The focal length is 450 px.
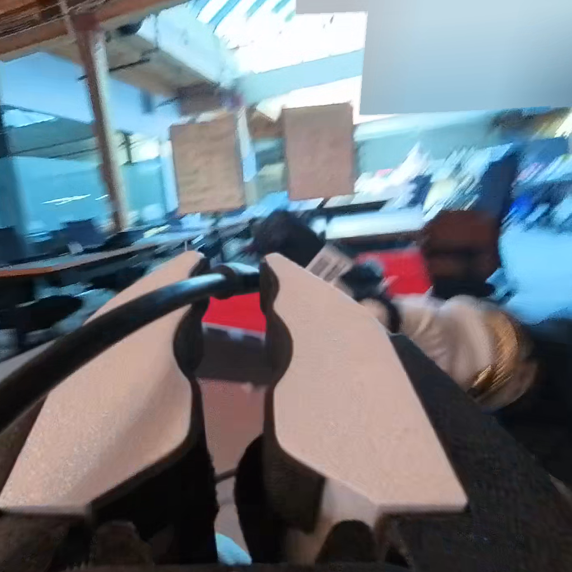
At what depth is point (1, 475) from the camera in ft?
0.204

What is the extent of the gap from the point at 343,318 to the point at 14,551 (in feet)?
0.235

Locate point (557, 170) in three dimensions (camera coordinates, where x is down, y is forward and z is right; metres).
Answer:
(-1.208, 5.179, 2.828)

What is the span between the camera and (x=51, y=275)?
231.2 cm

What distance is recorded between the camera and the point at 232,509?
0.296m

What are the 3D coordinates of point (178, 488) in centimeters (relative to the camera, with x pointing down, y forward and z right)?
(3.2, 6.8, -1.7)

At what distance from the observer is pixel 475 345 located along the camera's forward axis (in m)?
0.350

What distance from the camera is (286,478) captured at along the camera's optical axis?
0.070 m

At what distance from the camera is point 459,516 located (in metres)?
0.064

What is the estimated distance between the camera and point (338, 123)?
5.036ft

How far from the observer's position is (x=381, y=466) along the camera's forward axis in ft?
0.228

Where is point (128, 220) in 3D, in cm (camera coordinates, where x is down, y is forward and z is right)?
(-70.7, 483.2, -177.7)

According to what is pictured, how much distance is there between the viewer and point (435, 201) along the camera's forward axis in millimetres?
4324
